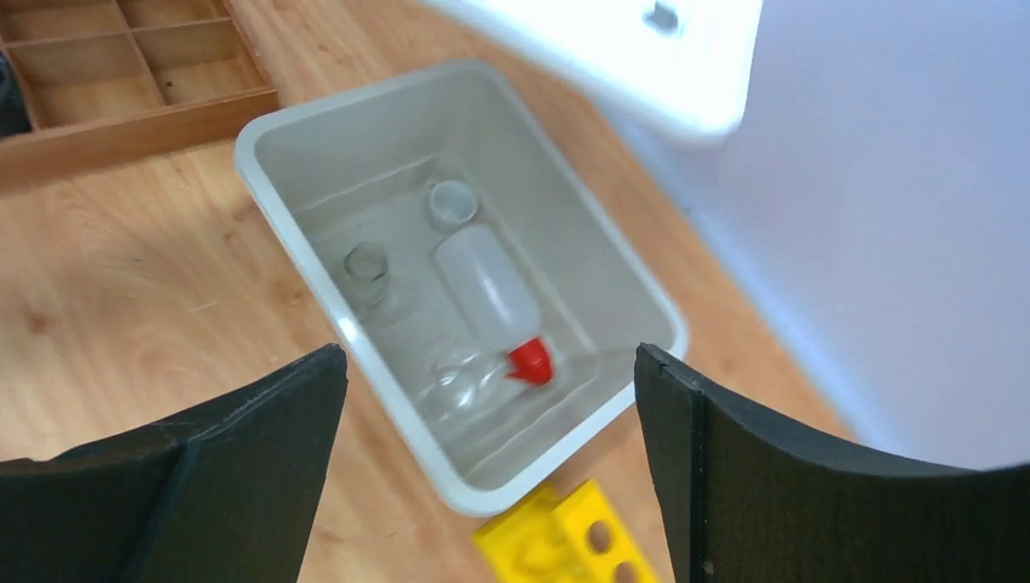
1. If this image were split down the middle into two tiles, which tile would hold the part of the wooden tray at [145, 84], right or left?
Left.
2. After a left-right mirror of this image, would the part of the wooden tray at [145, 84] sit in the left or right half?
Right.
